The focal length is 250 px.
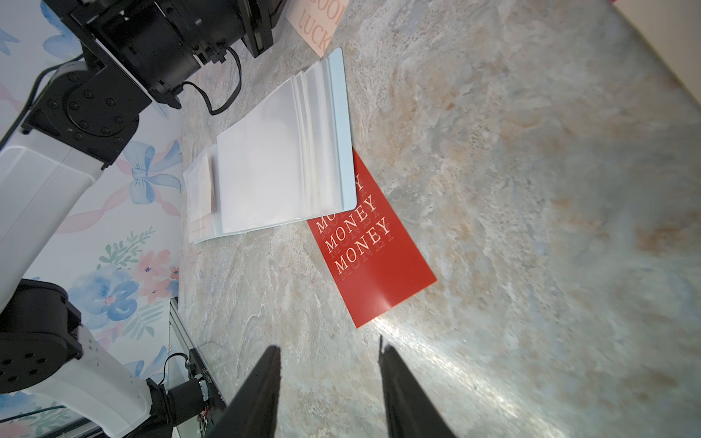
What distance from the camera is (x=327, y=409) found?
26.2 cm

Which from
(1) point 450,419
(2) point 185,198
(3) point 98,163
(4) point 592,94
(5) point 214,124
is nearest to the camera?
(4) point 592,94

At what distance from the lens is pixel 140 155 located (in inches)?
23.56

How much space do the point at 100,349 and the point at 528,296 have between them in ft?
1.716

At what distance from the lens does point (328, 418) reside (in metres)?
0.262

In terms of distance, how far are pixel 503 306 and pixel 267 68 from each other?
13.74 inches

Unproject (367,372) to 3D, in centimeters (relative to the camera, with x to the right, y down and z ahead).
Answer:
(2.9, 13.0, 22.4)

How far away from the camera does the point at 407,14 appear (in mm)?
187

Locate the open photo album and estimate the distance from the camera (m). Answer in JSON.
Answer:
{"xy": [285, 151], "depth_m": 0.295}

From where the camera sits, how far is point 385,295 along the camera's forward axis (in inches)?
8.14

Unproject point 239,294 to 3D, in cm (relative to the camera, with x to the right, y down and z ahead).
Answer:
(-15.6, 11.5, 40.0)

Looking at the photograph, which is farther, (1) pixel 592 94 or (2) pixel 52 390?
(2) pixel 52 390

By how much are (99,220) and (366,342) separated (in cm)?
67.8

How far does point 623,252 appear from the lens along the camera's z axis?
116mm

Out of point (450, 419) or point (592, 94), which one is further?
point (450, 419)

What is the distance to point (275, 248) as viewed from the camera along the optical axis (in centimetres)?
32.3

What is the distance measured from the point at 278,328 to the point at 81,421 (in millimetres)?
747

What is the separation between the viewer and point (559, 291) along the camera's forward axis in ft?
0.434
